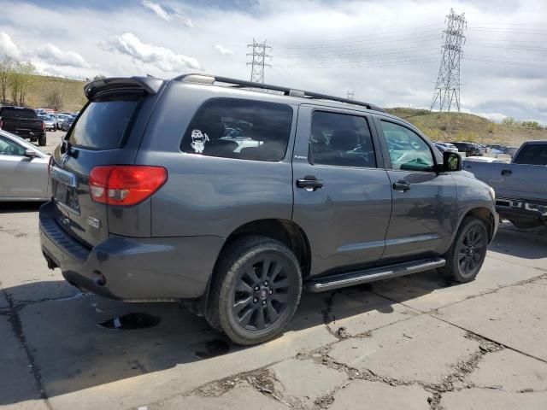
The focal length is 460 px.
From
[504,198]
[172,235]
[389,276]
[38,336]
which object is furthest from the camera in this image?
[504,198]

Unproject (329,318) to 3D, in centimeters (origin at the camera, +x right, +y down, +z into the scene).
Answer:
(52, 105, 432)

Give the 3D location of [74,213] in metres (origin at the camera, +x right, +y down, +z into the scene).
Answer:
(-1.43, 0.06, 3.35)

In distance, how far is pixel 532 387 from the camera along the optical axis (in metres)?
3.31

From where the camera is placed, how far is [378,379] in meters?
3.27

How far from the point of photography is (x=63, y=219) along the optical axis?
12.0 ft

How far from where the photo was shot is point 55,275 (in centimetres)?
497

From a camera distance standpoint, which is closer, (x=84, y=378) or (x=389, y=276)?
(x=84, y=378)

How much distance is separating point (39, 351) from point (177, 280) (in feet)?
3.92

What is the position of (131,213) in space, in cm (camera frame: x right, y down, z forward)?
(-89, 5, 289)

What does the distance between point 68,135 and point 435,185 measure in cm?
360

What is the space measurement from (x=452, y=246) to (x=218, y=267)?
3.16 m

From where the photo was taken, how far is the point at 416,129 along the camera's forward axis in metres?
4.89

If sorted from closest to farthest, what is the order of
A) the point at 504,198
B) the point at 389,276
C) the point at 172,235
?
the point at 172,235
the point at 389,276
the point at 504,198

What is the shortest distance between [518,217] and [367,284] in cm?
419

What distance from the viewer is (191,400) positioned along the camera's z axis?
288 cm

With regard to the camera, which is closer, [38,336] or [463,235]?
[38,336]

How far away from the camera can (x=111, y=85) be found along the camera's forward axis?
358 centimetres

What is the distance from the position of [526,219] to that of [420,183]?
4397 millimetres

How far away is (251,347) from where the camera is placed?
3.64m

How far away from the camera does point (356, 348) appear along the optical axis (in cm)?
373

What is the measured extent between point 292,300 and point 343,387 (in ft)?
2.73

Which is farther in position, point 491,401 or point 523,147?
point 523,147
